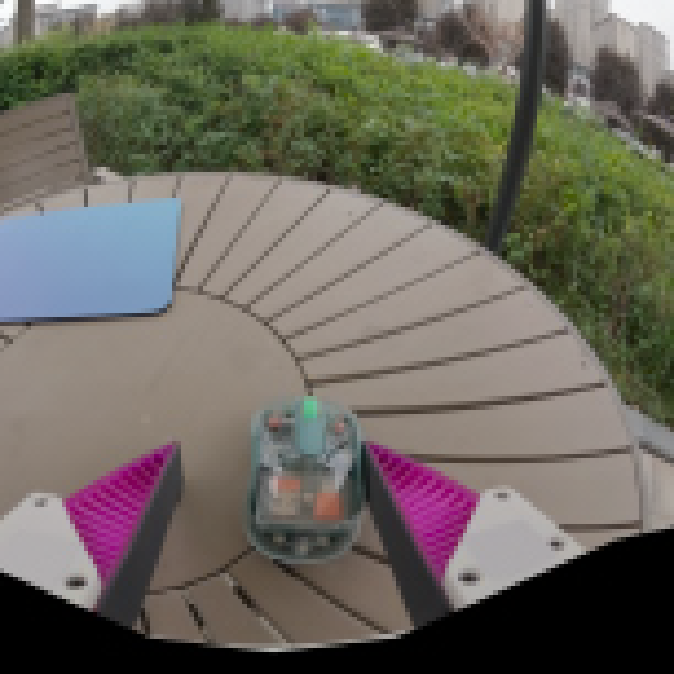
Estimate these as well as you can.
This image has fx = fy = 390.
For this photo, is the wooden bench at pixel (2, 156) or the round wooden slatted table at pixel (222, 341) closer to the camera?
round wooden slatted table
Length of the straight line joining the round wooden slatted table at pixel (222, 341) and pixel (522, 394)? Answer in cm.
23.1
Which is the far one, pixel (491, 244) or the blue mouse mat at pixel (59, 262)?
pixel (491, 244)
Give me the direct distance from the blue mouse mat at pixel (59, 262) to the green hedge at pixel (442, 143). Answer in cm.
143.2
